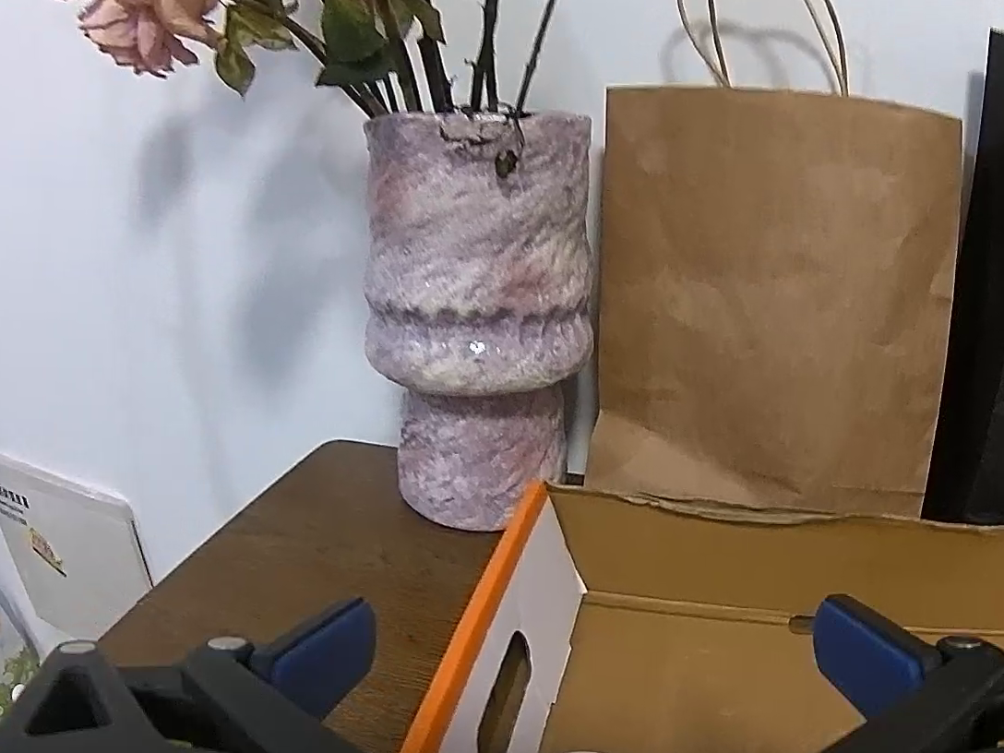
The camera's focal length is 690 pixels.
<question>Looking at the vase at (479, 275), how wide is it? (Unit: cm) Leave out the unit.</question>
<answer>13</answer>
